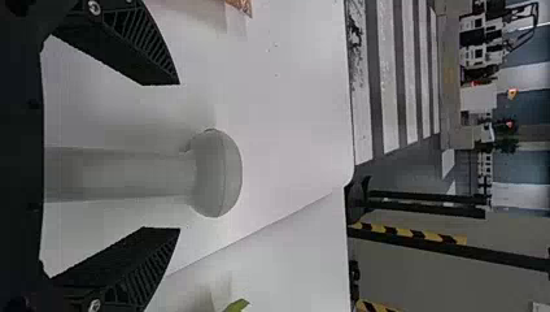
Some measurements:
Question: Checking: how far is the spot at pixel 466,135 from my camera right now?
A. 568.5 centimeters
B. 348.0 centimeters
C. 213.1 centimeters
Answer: A

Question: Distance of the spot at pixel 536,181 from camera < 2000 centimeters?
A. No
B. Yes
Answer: B

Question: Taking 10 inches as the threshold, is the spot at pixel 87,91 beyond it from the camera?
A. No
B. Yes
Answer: A

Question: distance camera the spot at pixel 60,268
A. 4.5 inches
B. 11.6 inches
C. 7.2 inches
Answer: C

